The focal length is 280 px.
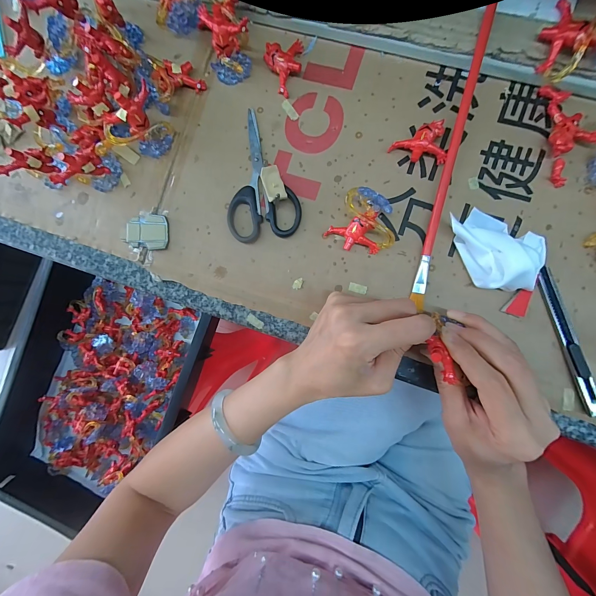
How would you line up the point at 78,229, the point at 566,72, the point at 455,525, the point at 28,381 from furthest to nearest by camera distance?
1. the point at 28,381
2. the point at 455,525
3. the point at 78,229
4. the point at 566,72

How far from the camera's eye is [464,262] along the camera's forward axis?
0.240 metres

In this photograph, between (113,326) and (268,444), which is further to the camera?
(113,326)

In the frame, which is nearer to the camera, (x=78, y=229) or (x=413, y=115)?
(x=413, y=115)

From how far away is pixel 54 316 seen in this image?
502mm

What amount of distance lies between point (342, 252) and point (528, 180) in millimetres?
170

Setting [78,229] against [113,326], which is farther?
[113,326]

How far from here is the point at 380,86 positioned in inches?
10.20

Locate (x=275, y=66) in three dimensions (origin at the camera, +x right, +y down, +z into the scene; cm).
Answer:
(-2.1, -21.7, 26.1)

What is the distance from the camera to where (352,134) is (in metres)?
0.261

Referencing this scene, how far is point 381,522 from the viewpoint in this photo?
1.025ft

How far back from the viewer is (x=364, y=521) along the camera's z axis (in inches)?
11.86

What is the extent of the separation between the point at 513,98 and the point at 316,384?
0.989ft

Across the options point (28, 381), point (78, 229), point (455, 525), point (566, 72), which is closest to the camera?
point (566, 72)

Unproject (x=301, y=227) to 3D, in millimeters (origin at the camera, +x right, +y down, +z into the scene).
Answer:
(3, -66, 262)

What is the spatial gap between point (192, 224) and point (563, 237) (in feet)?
1.085

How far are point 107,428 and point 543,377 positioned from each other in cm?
65.2

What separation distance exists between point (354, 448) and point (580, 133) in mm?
372

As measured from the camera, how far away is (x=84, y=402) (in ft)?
1.677

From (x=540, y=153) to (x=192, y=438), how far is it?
1.356ft

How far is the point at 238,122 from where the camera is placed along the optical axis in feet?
0.889

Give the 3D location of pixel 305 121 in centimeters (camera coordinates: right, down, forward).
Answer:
(0.7, -16.9, 26.7)

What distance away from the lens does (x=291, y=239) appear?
263 mm
